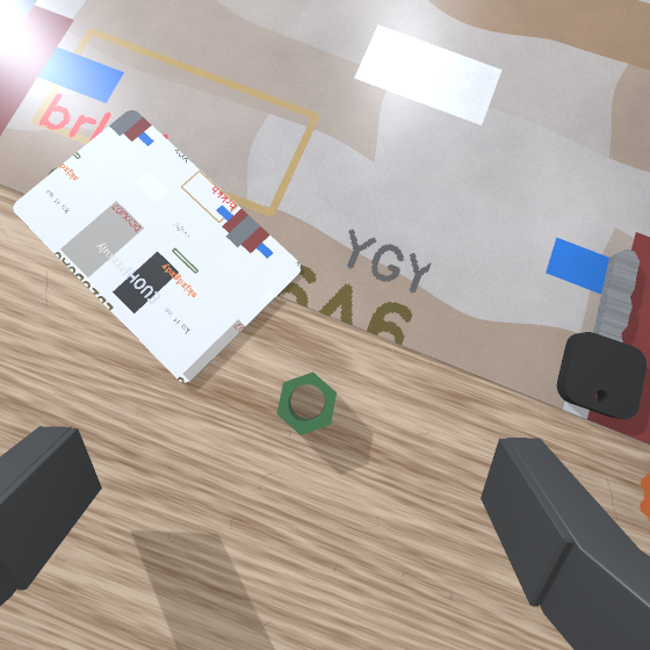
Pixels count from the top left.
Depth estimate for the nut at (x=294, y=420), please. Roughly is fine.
0.09 m from the camera.
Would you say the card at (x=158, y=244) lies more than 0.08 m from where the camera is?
yes
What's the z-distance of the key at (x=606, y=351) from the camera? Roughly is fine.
Its depth is about 0.10 m.
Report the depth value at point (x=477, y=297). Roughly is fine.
Maybe 0.11 m.
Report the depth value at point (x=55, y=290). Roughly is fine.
Depth: 0.11 m.
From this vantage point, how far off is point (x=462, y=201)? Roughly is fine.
Roughly 0.11 m from the viewpoint.
